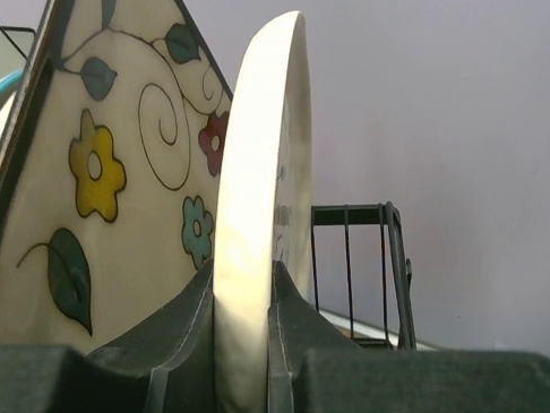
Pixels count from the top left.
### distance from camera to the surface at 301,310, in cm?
It's 9.7 cm away.

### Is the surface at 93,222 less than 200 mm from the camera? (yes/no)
Yes

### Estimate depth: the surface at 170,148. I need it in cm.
Looks like 19.1 cm.

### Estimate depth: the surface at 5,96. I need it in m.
The camera is 0.153 m from the surface at 5,96.

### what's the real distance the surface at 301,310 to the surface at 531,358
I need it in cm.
Roughly 6.6 cm in a straight line.

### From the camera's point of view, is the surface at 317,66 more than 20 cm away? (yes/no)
Yes

